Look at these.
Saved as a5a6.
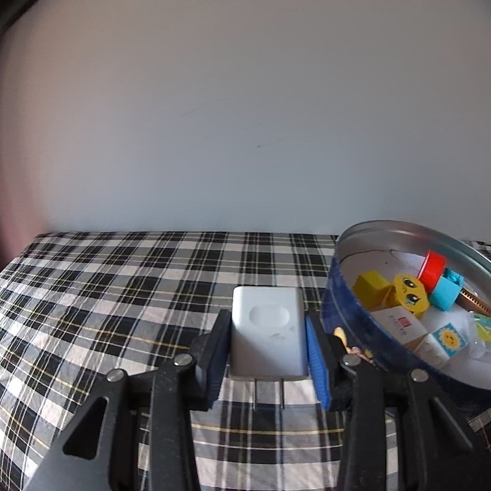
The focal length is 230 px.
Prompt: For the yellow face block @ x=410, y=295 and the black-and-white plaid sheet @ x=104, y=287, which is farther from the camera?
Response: the black-and-white plaid sheet

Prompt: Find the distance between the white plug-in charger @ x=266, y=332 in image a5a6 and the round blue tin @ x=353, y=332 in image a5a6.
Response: 3.1 inches

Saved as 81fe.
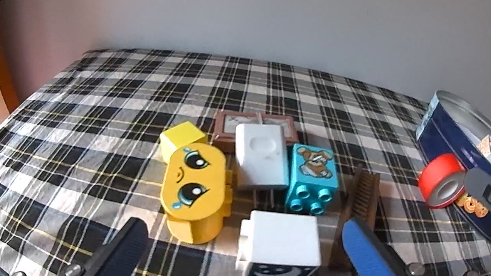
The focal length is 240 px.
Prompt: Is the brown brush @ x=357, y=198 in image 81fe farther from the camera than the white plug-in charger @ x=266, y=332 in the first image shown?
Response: yes

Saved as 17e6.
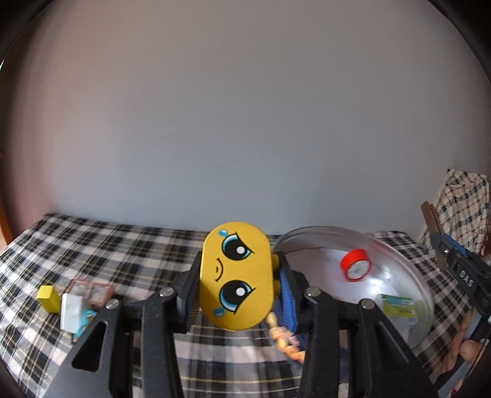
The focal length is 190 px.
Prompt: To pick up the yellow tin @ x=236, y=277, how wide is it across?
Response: 1.5 inches

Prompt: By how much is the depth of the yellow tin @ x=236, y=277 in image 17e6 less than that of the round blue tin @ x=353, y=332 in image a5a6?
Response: 2.4 inches

